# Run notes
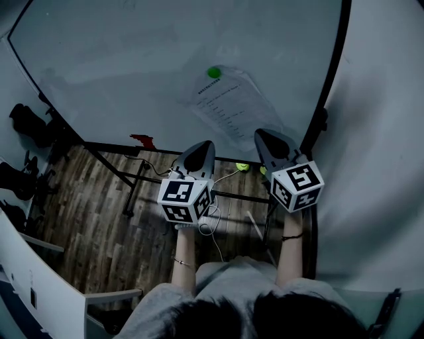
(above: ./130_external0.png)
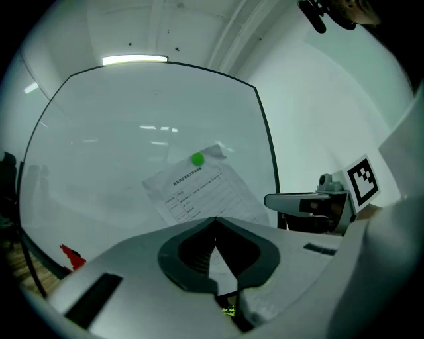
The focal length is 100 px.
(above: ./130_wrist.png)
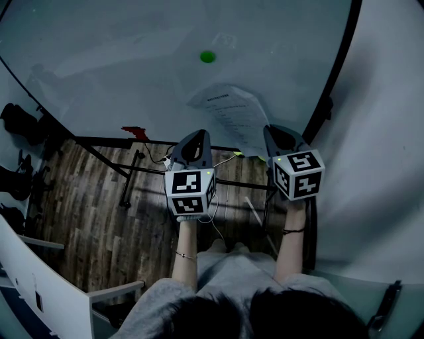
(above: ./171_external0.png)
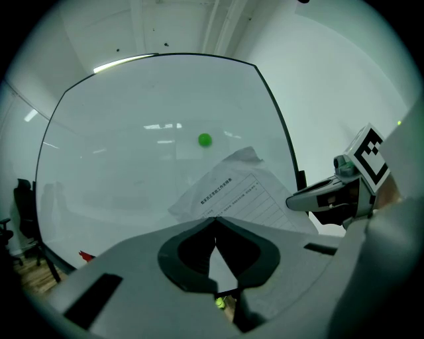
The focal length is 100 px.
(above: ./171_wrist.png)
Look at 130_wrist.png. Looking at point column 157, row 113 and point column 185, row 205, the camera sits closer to point column 185, row 205.
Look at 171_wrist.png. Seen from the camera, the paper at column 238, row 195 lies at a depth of 20.7 cm.
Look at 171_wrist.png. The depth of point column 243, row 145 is 24.6 cm.
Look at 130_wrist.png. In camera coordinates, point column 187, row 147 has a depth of 25.0 cm.
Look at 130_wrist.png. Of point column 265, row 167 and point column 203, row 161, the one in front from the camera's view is point column 203, row 161.
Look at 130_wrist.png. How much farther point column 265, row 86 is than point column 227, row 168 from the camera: 67.9 cm.
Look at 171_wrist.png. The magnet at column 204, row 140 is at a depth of 22.5 cm.
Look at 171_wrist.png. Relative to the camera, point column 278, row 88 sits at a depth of 58.4 cm.
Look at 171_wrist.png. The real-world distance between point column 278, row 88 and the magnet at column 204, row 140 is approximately 87.5 cm.
